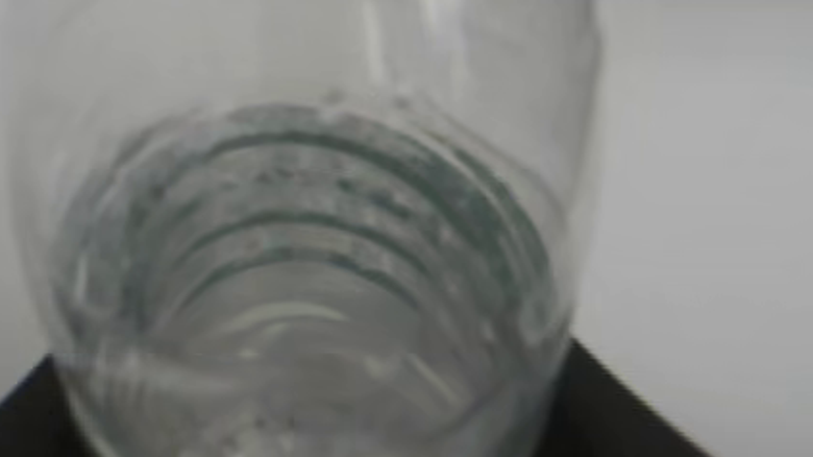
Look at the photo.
The bottle near column 300, row 31 sits 18.4 centimeters from the gripper's fingertips.
